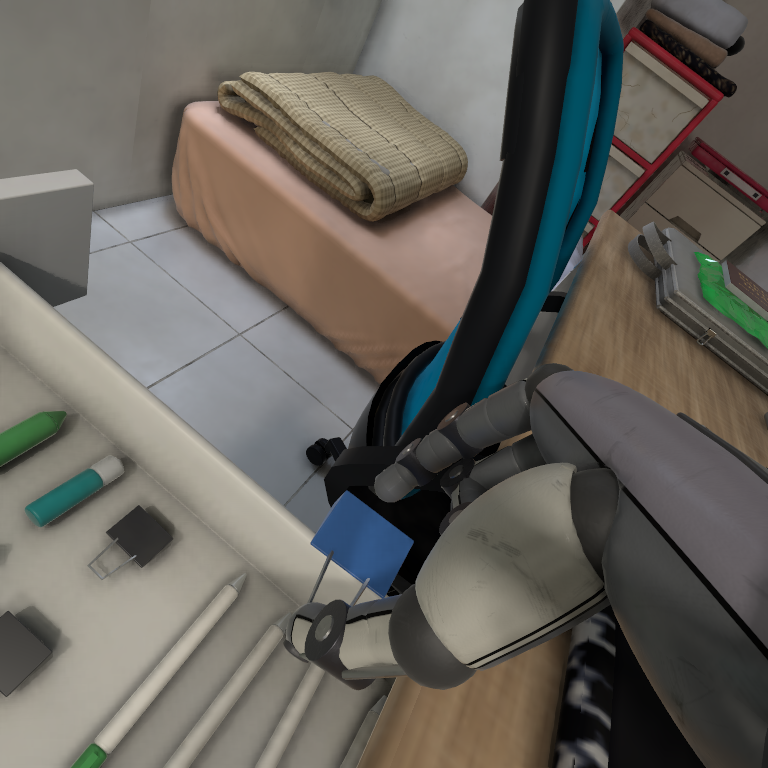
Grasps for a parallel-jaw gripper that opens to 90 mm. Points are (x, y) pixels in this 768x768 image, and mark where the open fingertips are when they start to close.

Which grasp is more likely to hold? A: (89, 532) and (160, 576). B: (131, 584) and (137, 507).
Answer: A

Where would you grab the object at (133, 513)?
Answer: [[93, 518], [159, 583]]

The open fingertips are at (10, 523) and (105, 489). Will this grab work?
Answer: No

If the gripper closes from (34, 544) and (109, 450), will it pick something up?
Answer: No

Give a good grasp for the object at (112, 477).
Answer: [[55, 472], [100, 515]]

